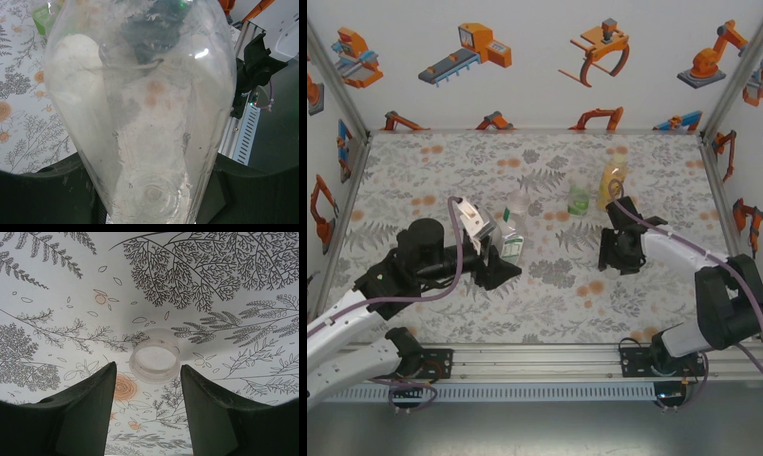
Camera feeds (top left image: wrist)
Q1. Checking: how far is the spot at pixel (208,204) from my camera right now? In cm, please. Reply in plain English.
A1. The spot at pixel (208,204) lies at roughly 7.8 cm from the camera.

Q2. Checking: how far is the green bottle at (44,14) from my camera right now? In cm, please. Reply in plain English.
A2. The green bottle at (44,14) lies at roughly 35.1 cm from the camera.

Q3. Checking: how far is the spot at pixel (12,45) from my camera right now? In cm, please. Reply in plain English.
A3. The spot at pixel (12,45) lies at roughly 41.3 cm from the camera.

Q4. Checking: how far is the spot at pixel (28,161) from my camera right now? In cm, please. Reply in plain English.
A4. The spot at pixel (28,161) lies at roughly 32.8 cm from the camera.

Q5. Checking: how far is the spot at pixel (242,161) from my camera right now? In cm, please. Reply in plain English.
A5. The spot at pixel (242,161) lies at roughly 42.6 cm from the camera.

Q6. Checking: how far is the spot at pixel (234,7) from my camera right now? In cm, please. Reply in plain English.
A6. The spot at pixel (234,7) lies at roughly 64.4 cm from the camera.

